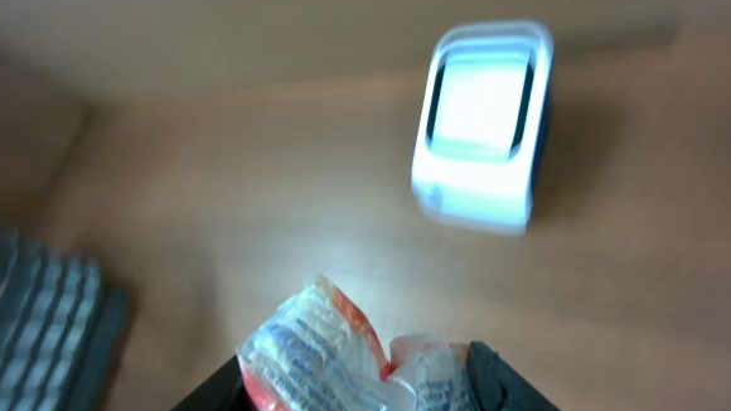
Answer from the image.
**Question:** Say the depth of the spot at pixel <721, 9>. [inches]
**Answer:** 11.8 inches

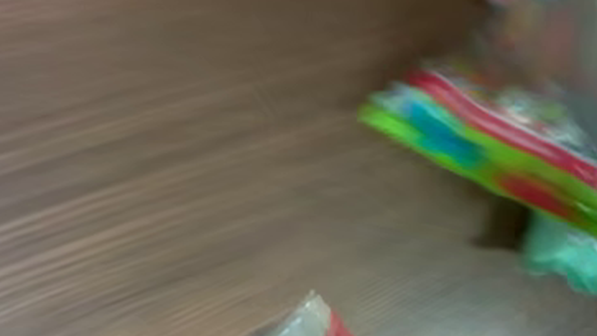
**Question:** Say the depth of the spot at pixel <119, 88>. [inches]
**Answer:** 7.8 inches

